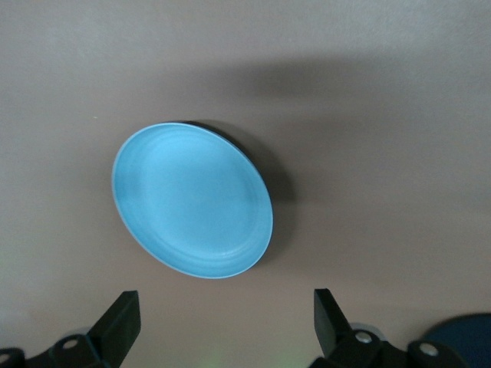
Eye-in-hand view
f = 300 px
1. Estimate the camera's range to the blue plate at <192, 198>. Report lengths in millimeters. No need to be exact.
361mm
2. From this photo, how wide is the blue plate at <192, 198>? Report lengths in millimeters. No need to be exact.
203mm
